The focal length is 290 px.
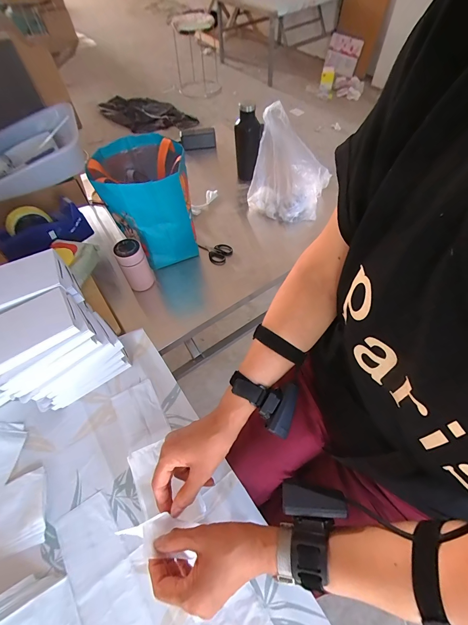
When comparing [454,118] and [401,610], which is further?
[401,610]

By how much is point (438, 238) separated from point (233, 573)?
0.367m

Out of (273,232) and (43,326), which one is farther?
(273,232)

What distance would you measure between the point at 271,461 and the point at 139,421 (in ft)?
0.800

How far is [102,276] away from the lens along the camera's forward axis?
2.546ft

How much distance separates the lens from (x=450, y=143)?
0.186 metres

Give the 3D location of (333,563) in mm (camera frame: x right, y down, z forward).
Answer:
(98, 246, 284)

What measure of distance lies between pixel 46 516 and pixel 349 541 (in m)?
0.441

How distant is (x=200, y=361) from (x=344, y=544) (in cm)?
65.2

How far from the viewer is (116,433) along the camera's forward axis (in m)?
0.517

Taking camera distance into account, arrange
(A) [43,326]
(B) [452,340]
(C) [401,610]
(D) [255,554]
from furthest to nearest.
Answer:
(A) [43,326]
(D) [255,554]
(C) [401,610]
(B) [452,340]

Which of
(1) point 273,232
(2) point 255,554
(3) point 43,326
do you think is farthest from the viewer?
(1) point 273,232

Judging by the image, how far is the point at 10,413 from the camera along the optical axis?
0.541 metres

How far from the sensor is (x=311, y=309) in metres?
0.376

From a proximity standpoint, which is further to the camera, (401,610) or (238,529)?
(238,529)

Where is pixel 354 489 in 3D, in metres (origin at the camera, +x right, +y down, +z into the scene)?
(0.181, 0.265, 0.435)

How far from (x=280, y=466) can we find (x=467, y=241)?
16.54 inches

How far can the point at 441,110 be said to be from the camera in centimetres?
18.5

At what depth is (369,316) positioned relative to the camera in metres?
0.274

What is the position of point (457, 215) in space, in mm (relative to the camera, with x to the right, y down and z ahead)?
(143, -62, 185)

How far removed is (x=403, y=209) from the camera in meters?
0.223

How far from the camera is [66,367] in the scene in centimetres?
46.3

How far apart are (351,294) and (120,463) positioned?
455mm
